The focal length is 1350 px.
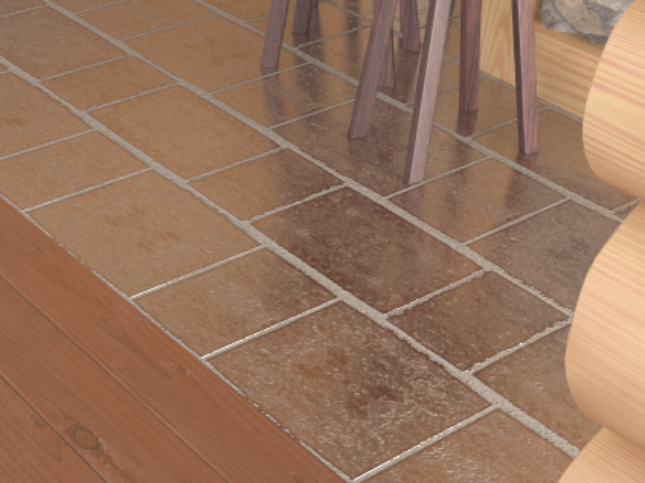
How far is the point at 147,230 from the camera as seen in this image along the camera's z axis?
3.50m

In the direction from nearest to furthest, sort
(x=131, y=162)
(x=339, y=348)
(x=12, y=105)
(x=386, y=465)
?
(x=386, y=465) < (x=339, y=348) < (x=131, y=162) < (x=12, y=105)

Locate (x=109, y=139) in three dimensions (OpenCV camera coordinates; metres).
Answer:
(-0.62, -0.30, 3.93)

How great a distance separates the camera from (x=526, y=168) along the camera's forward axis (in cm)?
386

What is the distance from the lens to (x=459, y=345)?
3.11m

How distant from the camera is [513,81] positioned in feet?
14.2

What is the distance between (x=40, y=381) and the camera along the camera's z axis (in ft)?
9.65

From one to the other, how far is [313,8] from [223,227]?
156cm

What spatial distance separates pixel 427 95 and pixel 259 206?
54 centimetres

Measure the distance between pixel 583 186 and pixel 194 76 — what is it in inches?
51.6

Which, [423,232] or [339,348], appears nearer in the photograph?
[339,348]

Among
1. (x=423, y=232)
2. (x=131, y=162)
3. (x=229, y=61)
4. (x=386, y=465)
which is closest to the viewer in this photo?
(x=386, y=465)

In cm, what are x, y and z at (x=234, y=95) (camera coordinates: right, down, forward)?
(-28, -46, 421)

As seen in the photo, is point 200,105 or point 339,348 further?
point 200,105

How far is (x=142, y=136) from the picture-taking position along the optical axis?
156 inches

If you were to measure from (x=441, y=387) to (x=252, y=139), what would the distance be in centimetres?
125

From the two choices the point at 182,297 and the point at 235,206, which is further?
the point at 235,206

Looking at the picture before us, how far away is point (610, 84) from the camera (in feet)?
5.94

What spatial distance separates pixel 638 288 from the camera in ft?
6.17

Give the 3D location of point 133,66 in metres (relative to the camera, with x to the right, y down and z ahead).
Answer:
(-0.61, -0.57, 4.37)

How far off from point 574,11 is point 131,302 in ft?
5.60

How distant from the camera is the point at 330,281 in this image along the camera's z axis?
3.32 metres

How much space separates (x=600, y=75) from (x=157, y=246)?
1811 millimetres
